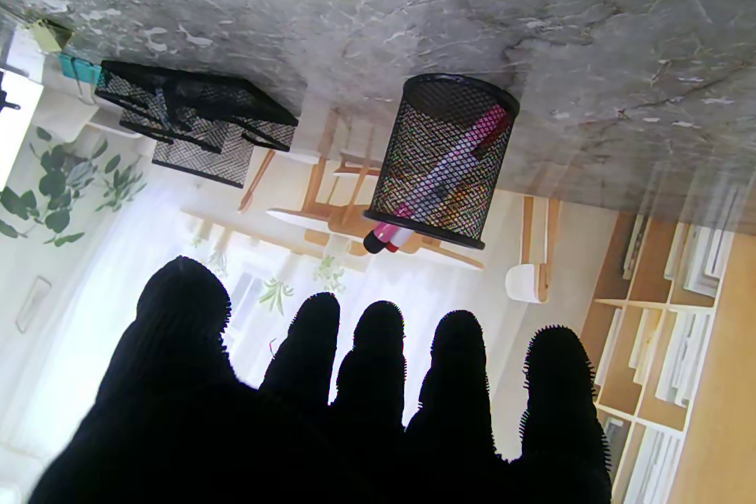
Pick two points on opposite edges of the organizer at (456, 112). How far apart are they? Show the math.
True size ~ 7.8 cm
Opposite edges: (390, 139), (499, 171)
Size in pixels = sqrt((499 - 390)**2 + (171 - 139)**2) = 114 px
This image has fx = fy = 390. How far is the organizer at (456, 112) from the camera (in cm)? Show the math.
Depth = focal length * true size / size in pixels = 390 * 7.8 / 114 = 26.7 cm
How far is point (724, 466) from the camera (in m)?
0.365
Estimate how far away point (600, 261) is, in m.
0.459
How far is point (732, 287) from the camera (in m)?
0.401
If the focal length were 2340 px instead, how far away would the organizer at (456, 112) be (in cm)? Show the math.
Depth = focal length * true size / size in pixels = 2340 * 7.8 / 114 = 160.1 cm
